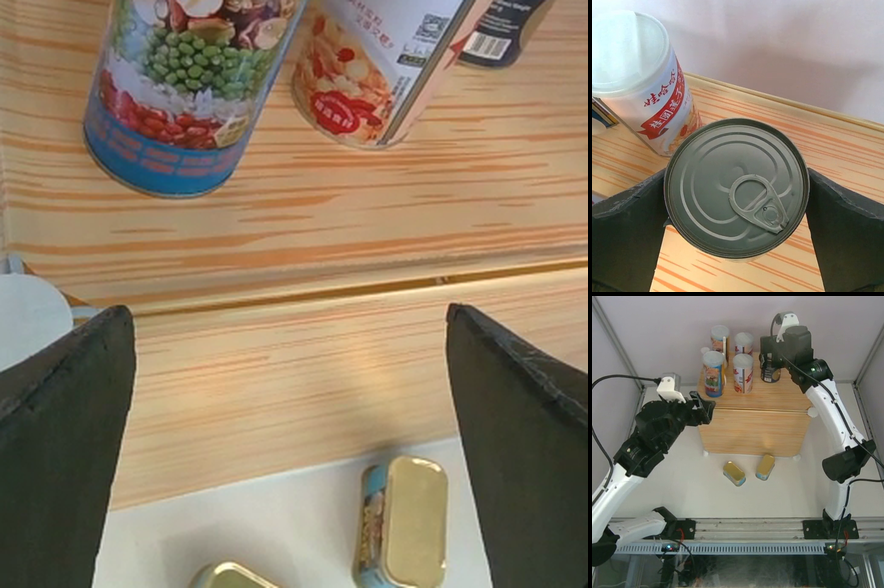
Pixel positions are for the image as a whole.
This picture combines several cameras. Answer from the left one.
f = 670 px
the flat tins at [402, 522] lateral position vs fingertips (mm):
80 to the right
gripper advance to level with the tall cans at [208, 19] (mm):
93
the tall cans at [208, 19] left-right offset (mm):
23 to the left
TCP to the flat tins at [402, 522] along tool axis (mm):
72
